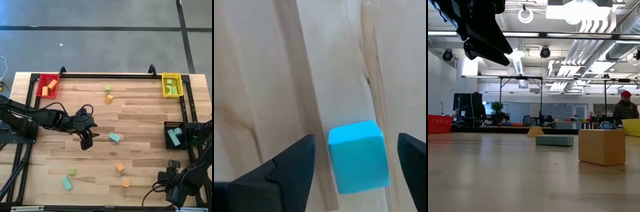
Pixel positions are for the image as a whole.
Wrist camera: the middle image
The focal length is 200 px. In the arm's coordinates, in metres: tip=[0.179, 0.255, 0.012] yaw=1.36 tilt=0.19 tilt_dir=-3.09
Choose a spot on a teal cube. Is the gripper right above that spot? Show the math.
Teal cube: at (358, 157)
Going straight down, the gripper lands at: (358, 141)
Offset right in the picture: about -0.001 m
Offset up in the picture: about -0.006 m
Picture right, in the arm's axes = (cos(yaw), sin(yaw)) = (cos(1.36), sin(1.36)) = (0.209, 0.978)
Picture up, in the arm's axes = (-sin(yaw), cos(yaw)) = (-0.978, 0.209)
Move = offset right * picture right + offset up * picture up = -0.001 * (0.209, 0.978) + (-0.006) * (-0.978, 0.209) = (0.006, -0.002) m
New position = tip + move = (0.179, 0.255) + (0.006, -0.002) = (0.185, 0.253) m
Distance to move = sqrt(0.006^2 + (-0.002)^2) = 0.006 m
Lined up (within 0.02 m)? 0.006 < 0.02, so yes
